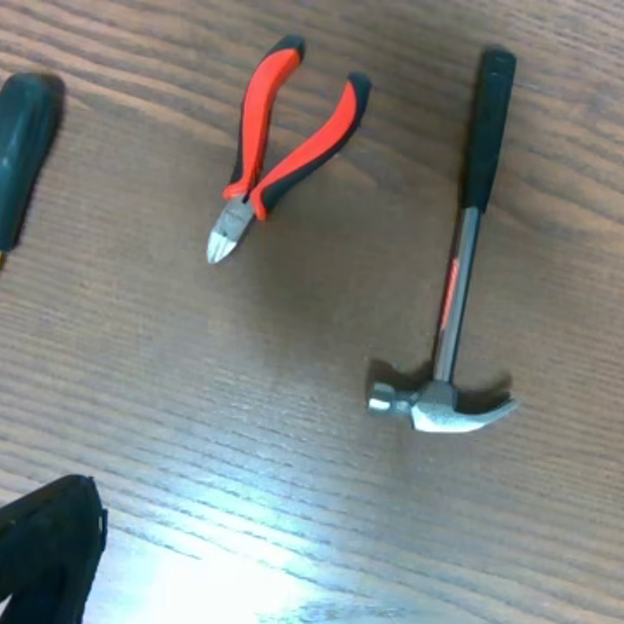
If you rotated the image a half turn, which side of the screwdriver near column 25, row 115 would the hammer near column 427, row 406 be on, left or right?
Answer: left
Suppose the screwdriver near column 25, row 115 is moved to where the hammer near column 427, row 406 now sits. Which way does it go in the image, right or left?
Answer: right
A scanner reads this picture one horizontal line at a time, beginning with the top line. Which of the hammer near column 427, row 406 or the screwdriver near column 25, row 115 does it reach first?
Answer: the screwdriver
